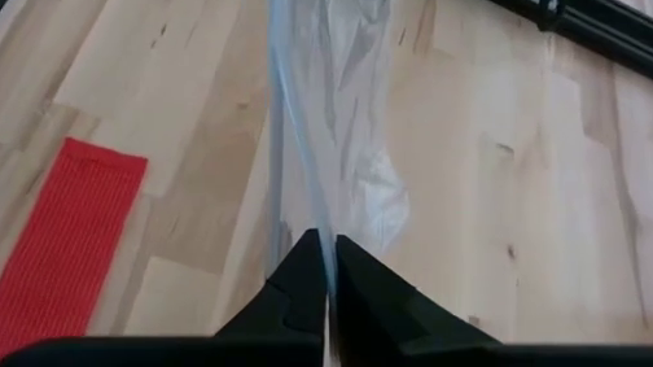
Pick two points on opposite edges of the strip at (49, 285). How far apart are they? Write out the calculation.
Physical size: about 5.0 cm
Edge pixels: (7, 266), (94, 306)
Size in the image = sqrt((94 - 7)^2 + (306 - 266)^2) = 96 px
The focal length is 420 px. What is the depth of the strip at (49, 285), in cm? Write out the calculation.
Depth = focal length * physical size / size in the image = 420 * 5.0 / 96 = 21.9 cm
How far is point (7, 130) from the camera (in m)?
0.24
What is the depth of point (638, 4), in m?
0.53
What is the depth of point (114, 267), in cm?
23.6
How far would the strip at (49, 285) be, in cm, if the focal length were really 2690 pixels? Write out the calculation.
Depth = focal length * physical size / size in the image = 2690 * 5.0 / 96 = 140.1 cm
